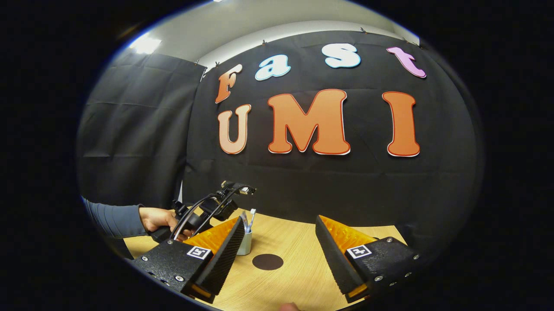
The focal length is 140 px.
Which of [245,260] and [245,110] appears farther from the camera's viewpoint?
[245,110]

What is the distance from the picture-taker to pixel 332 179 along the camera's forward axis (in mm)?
519

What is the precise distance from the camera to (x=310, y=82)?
0.53m

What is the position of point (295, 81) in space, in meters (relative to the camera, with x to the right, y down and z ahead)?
(0.080, -0.422, 0.561)

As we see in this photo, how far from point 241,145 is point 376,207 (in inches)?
29.29

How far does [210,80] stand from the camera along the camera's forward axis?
2.852 ft

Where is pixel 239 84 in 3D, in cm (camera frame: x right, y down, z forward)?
(-25.3, -54.4, 74.0)

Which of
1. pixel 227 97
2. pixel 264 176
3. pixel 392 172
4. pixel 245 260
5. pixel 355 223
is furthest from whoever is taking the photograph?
pixel 227 97

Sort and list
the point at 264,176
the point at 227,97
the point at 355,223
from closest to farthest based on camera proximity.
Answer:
the point at 355,223, the point at 264,176, the point at 227,97

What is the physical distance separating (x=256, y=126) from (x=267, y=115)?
0.09 metres

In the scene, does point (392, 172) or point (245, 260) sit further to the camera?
point (392, 172)

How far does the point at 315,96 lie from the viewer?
20.43 inches

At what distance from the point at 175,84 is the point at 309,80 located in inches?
41.04

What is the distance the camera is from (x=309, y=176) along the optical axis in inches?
22.24

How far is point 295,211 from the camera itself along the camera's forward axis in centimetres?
61.3

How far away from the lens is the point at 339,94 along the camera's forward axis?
1.545 ft

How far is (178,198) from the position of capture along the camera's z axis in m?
0.78

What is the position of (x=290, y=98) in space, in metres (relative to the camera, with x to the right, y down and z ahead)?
(0.052, -0.314, 0.571)

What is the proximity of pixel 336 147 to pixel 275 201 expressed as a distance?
0.40 m

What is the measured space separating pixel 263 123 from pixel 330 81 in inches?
15.37

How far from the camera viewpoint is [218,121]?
0.82m

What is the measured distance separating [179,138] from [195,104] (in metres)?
0.36
